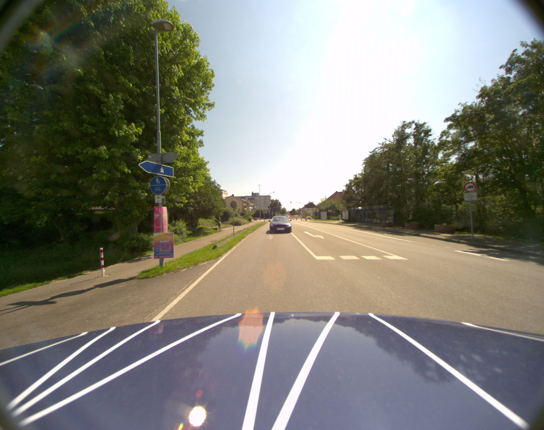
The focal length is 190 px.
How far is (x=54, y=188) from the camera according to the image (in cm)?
851

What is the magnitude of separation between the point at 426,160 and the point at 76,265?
2967 centimetres

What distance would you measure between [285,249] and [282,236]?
5185 millimetres

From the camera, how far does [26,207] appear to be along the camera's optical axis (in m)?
9.95

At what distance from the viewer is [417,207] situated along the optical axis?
20.2 m

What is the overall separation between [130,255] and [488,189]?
21.6 meters

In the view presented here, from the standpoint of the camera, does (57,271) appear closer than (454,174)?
Yes

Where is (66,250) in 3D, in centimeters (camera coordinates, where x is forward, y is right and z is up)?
(936, -1013, -164)

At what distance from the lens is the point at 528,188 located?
40.8ft

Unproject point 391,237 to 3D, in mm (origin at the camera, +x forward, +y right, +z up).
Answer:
(13777, 8573, -1494)

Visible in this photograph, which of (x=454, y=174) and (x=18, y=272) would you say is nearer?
(x=18, y=272)

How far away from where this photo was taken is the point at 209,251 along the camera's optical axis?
30.5 feet

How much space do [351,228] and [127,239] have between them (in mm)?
21875

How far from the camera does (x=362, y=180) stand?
85.5ft

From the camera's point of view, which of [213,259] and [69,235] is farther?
[69,235]

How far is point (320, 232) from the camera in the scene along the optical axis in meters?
17.3

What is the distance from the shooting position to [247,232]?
1781 centimetres

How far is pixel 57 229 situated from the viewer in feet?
43.0

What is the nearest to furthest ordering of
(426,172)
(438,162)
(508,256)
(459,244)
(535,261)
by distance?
(535,261), (508,256), (459,244), (426,172), (438,162)

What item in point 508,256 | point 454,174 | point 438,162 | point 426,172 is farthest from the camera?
point 438,162

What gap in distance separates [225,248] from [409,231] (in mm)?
16901

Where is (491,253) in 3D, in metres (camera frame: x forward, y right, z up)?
(8.50, 9.72, -1.61)

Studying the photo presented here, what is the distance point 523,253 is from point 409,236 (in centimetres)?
701
